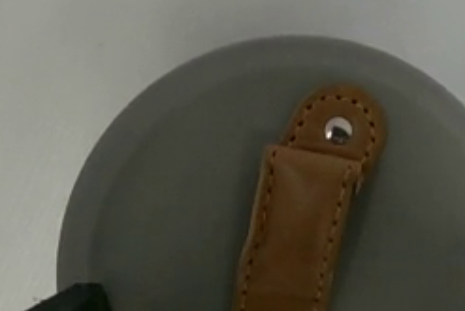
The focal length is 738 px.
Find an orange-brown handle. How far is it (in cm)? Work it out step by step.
Pixel: (292, 300)
Edges: (238, 264), (332, 288)
Size in the image = √((332 − 238)² + (288 − 264)²) = 97 px
True size ≈ 2.1 cm
Distance = focal length × true size / size in the image = 738 × 2.1 / 97 = 16.0 cm
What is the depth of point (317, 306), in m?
0.156
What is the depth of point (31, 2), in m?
0.315
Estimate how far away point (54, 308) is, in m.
0.128
